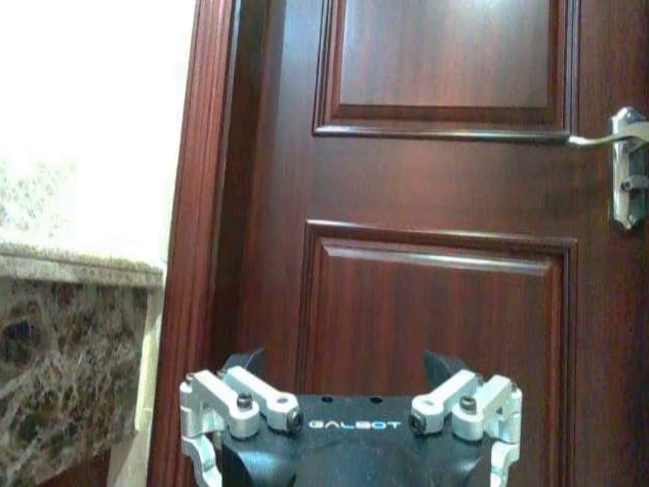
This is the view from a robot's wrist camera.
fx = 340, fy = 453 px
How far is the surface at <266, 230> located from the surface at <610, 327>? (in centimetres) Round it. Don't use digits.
fifty-seven centimetres

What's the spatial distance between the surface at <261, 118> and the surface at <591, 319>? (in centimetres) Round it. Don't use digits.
sixty-one centimetres

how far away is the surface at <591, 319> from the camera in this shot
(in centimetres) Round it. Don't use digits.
fifty-one centimetres

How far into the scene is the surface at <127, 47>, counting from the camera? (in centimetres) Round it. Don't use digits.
sixty-one centimetres

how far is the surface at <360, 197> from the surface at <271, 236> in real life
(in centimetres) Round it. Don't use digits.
seventeen centimetres

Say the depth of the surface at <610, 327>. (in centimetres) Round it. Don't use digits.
fifty centimetres

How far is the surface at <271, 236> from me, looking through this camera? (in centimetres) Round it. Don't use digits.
sixty-one centimetres

